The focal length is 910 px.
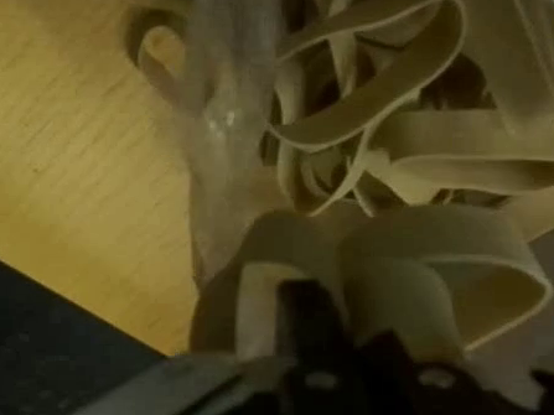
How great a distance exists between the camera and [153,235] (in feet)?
1.611

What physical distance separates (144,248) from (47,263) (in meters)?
0.060

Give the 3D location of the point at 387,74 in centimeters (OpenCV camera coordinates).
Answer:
(2.5, -3.1, 21.8)

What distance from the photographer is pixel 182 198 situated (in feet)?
1.547

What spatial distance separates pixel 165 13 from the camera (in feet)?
1.321

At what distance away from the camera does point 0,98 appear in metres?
0.439

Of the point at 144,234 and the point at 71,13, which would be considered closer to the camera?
the point at 71,13

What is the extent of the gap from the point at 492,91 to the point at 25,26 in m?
0.254

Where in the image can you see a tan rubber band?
(428, 232)

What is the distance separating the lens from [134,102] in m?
0.434

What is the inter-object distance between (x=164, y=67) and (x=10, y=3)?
0.075 meters

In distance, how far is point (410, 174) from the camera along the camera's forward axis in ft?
0.782

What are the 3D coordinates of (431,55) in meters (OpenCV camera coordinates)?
(0.035, -0.035, 0.217)

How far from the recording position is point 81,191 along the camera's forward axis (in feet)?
1.557

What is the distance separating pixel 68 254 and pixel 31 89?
110 millimetres

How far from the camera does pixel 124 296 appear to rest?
1.722 feet
